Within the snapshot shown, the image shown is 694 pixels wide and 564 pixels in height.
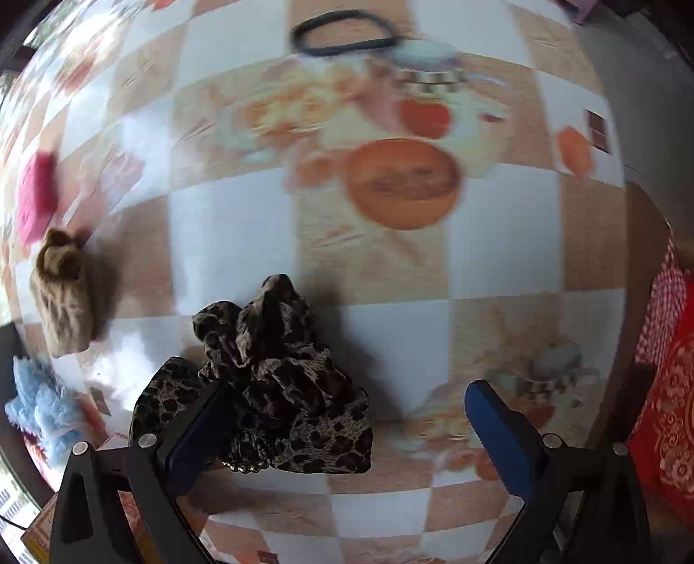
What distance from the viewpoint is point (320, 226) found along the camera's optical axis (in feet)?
0.381

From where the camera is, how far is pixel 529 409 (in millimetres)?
125

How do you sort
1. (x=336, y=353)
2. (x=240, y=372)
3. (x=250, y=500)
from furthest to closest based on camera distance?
(x=250, y=500)
(x=336, y=353)
(x=240, y=372)

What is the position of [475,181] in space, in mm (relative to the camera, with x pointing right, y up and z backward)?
(57, 46, -110)

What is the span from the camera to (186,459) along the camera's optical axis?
0.062 m

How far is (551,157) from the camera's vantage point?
0.104 meters

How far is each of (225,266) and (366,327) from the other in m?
0.071

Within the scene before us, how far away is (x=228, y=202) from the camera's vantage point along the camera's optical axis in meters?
0.116

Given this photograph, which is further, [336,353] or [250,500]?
[250,500]

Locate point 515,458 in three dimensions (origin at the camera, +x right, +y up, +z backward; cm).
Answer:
(5.0, -5.1, -5.9)

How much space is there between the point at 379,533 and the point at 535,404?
149 millimetres

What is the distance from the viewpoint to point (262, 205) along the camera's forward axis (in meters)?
0.116

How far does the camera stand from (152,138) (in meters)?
0.111

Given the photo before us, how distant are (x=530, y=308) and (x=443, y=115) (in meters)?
0.101

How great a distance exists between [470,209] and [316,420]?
0.111m

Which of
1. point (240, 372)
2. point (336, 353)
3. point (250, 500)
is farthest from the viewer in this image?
point (250, 500)

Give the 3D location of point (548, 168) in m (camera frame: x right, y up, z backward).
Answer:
(0.101, 0.059, -0.105)

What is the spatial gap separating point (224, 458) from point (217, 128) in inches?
6.18

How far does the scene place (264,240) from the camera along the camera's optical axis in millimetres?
118

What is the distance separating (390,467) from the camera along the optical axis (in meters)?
0.134

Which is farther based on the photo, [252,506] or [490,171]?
[252,506]

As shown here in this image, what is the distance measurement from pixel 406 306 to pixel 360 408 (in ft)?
0.158
